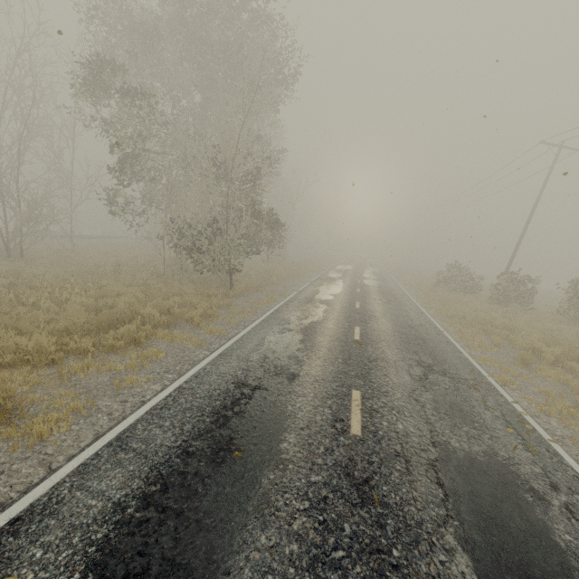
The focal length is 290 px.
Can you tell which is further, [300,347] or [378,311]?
[378,311]

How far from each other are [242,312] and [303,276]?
43.3 ft

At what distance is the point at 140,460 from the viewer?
392 cm

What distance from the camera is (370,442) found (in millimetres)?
4652

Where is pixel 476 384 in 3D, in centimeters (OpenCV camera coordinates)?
(475, 243, 736)

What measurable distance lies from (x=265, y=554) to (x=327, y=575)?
0.62m

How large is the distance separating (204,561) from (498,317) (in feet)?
60.3

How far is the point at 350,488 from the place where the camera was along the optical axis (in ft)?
12.3

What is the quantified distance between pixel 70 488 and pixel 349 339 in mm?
7632

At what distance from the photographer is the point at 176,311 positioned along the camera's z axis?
10883 millimetres

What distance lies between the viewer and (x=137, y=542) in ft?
9.48

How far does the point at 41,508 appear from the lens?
317 centimetres

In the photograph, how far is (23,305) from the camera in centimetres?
1003

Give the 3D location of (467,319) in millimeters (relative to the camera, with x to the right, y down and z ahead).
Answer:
(8803, 1501, 14336)

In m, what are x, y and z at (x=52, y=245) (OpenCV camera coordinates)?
(-20.40, -3.78, 24.97)

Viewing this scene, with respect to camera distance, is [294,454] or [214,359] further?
[214,359]

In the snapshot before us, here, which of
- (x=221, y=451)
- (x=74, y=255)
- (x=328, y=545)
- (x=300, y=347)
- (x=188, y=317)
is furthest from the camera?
(x=74, y=255)

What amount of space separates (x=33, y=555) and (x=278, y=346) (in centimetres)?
607

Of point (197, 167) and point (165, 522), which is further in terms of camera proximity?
point (197, 167)

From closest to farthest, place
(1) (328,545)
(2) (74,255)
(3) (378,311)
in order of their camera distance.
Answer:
(1) (328,545), (3) (378,311), (2) (74,255)

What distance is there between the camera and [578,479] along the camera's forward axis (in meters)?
4.51

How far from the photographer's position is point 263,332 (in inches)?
376
